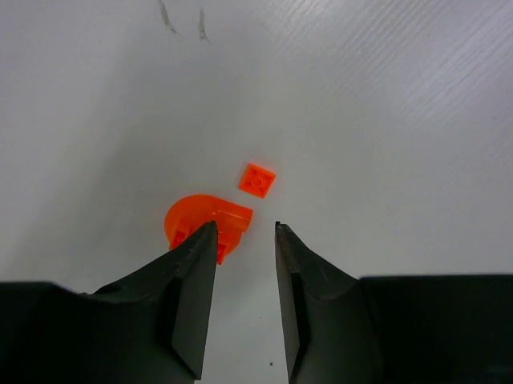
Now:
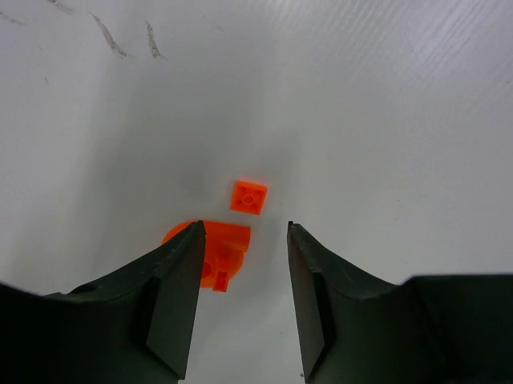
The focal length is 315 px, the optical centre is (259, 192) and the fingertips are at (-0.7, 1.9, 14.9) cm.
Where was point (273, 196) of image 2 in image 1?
[278, 183]
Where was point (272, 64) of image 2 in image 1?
[300, 65]
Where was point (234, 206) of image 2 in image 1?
[242, 186]
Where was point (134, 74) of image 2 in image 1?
[179, 51]
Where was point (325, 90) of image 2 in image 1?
[341, 97]
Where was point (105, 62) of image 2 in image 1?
[156, 35]
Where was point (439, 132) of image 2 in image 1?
[432, 151]
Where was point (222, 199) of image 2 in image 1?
[233, 178]
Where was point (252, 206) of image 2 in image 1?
[259, 188]
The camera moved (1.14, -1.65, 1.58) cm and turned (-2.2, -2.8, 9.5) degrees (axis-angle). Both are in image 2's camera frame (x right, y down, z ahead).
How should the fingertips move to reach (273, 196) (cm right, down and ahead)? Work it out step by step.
In image 1: (278, 183)
Lens distortion: small
With the camera's turn undone = (278, 183) rotated by (2.2, 2.8, -9.5) degrees = (291, 167)
Shift in y = 167 - 196 = -29 px
Pixels from centre = 167 - 192 = -25 px
Depth = (focal length * move down - pixels from centre * move ahead) / shift = (315 * (-1.65) - (-25) * 1.58) / (-29) = (-519.75 - (-39.5)) / (-29) = -480.25 / (-29) = 16.6 cm
Right of the camera = (x - centre x) * depth / focal length = (273 - 259) * 16.6 / 315 = 0.7 cm
Down from the camera = (y - centre y) * depth / focal length = (196 - 192) * 16.6 / 315 = 0.2 cm
Offset = (right, down, depth) - fingertips = (0.7, 0.2, 16.6) - (-0.7, 1.9, 14.9) = (1.4, -1.7, 1.7) cm
Between the fingers? no
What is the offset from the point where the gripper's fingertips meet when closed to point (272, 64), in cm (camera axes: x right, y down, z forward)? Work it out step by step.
In image 1: (300, 65)
Lens distortion: small
With the camera's turn undone = (300, 65) rotated by (2.2, 2.8, -9.5) degrees = (293, 43)
Shift in x = 293 - 272 = 21 px
Pixels from centre = 293 - 259 = 34 px
Depth = (focal length * move right - pixels from centre * move ahead) / shift = (315 * 1.14 - 34 * 1.58) / 21 = (359.1 - 53.72) / 21 = 305.38 / 21 = 14.5 cm
Right of the camera = (x - centre x) * depth / focal length = (272 - 259) * 14.5 / 315 = 0.6 cm
Down from the camera = (y - centre y) * depth / focal length = (64 - 192) * 14.5 / 315 = -5.9 cm
Offset = (right, down, depth) - fingertips = (0.6, -5.9, 14.5) - (-0.7, 1.9, 14.9) = (1.3, -7.8, -0.4) cm
Between the fingers? no
